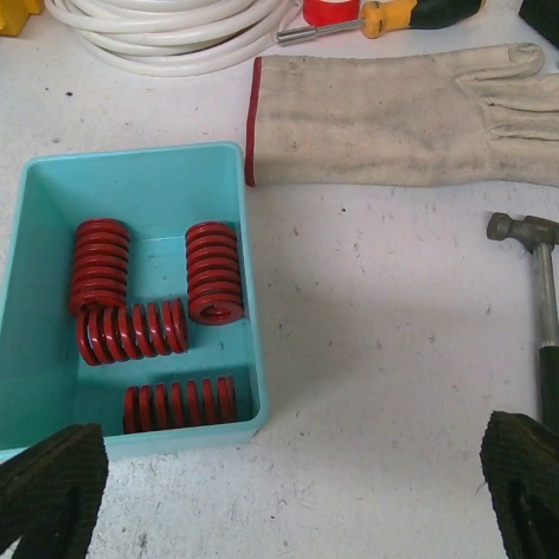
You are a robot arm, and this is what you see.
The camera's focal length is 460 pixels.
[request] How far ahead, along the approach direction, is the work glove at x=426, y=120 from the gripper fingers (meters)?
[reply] about 0.260 meters
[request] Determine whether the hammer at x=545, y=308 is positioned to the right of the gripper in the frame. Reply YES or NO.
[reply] YES
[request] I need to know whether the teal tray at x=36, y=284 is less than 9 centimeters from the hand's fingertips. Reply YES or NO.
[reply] NO
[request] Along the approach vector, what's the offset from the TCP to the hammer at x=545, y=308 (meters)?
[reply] about 0.159 meters
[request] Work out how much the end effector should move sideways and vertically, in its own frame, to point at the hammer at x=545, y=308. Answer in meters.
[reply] right: 0.148 meters, down: 0.059 meters
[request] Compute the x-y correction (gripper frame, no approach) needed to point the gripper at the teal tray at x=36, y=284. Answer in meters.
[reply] left: 0.118 meters, down: 0.025 meters
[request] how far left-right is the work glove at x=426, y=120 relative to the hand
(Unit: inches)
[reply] right: 3.7 inches
